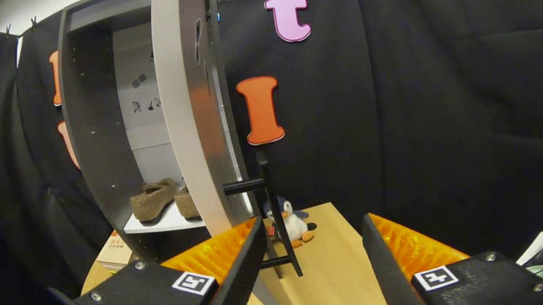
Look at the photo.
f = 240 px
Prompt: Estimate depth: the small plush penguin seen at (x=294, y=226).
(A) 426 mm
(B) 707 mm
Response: (B)

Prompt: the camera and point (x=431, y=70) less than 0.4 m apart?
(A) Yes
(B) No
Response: (B)

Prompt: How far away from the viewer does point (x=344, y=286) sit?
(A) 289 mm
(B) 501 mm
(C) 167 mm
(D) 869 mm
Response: (B)

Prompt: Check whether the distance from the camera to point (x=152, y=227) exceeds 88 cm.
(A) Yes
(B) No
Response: (B)

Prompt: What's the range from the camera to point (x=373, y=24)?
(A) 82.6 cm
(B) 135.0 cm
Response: (A)

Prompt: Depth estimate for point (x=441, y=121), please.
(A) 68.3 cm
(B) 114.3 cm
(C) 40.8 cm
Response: (A)

